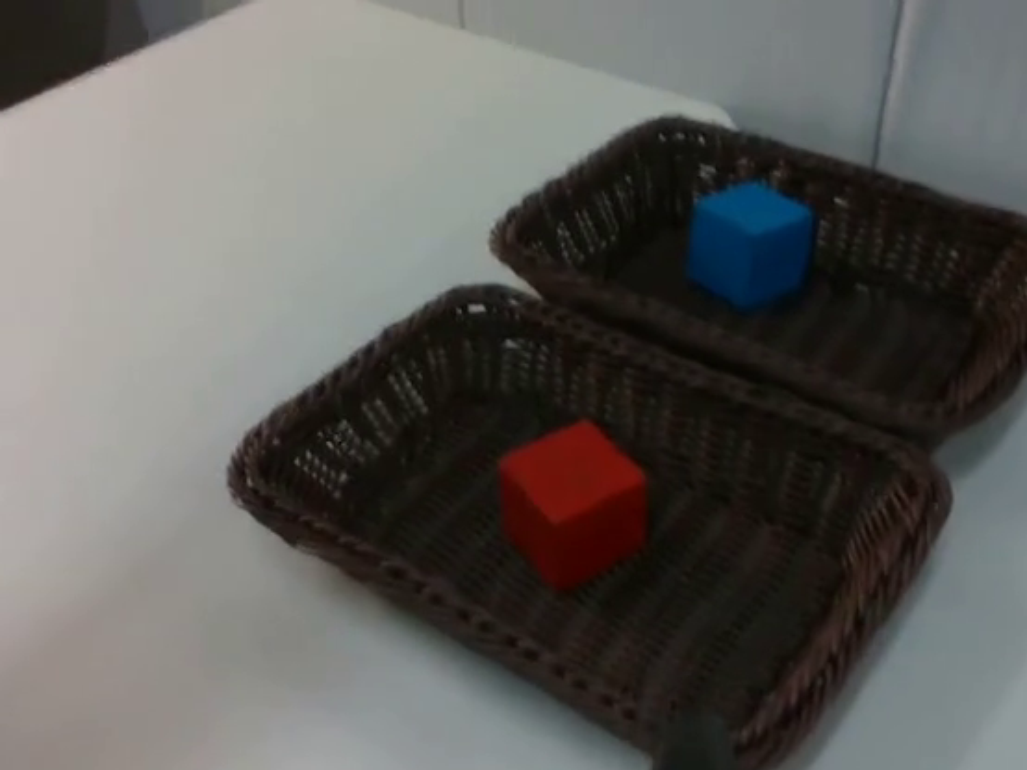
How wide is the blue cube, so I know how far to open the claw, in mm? 70 mm.
